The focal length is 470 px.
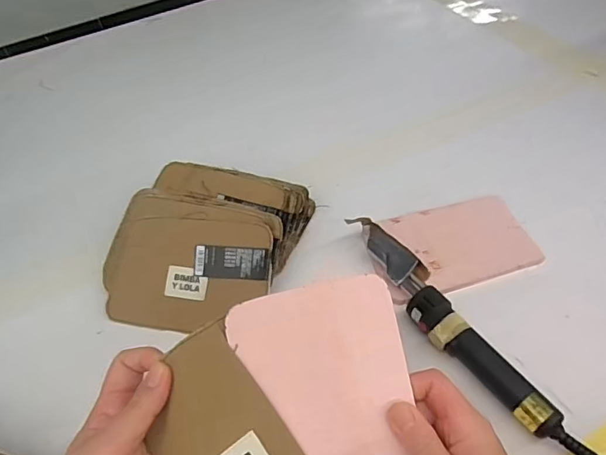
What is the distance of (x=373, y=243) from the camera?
1.735ft

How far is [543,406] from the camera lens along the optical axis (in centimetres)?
38.9

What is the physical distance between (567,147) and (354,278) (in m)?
0.494

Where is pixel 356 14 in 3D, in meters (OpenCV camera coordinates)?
(0.117, -0.460, 1.010)

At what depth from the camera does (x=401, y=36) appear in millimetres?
918

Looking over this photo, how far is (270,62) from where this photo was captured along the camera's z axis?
96.9 centimetres

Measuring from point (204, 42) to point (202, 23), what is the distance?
85 mm

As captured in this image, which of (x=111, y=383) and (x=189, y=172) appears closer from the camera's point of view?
(x=111, y=383)

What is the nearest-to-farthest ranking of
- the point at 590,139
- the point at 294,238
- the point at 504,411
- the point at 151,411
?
the point at 151,411 → the point at 504,411 → the point at 294,238 → the point at 590,139

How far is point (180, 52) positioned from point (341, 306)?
927 mm

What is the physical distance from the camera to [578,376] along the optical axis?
43.2cm

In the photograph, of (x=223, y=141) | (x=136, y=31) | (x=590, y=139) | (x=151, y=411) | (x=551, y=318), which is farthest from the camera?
(x=136, y=31)

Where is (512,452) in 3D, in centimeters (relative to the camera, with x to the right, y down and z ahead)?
(18.0, 19.3, 40.0)

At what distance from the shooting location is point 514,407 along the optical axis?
40.2cm

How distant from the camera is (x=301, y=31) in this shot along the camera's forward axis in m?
0.991

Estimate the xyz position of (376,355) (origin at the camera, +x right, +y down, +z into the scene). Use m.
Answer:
(0.051, 0.088, 0.320)

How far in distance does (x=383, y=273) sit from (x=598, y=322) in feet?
0.696

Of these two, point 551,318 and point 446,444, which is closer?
point 446,444

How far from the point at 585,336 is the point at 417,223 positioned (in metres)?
0.209

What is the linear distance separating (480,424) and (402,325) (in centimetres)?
18.0

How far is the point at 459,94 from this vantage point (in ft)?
2.525

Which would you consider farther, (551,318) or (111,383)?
(551,318)

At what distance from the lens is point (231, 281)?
52.2 cm
